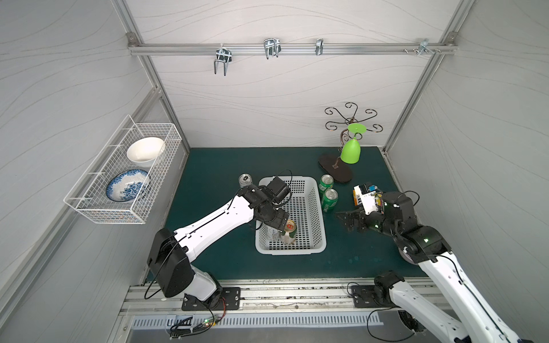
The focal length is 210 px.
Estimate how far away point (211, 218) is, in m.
0.48
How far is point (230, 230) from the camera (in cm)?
51.7
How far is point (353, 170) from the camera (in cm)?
114.3
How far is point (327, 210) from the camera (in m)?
0.97
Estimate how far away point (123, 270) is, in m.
0.74
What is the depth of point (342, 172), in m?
1.12
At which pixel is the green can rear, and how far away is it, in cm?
(326, 181), 96.0 cm
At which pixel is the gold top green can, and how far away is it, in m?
(290, 229), 0.801 m
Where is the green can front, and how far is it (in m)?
(330, 196), 0.910 m
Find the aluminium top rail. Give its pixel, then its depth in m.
(412, 48), 0.819 m
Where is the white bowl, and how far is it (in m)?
(146, 154), 0.704 m
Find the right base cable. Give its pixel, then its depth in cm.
(367, 323), 67.7 cm
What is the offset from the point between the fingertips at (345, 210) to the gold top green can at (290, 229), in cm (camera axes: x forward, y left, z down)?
7.2, 19.0, 8.8
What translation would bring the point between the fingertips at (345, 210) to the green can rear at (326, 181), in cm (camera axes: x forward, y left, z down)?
23.1, 1.4, -8.4
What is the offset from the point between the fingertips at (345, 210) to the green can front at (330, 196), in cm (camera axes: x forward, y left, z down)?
18.1, 0.9, -2.3
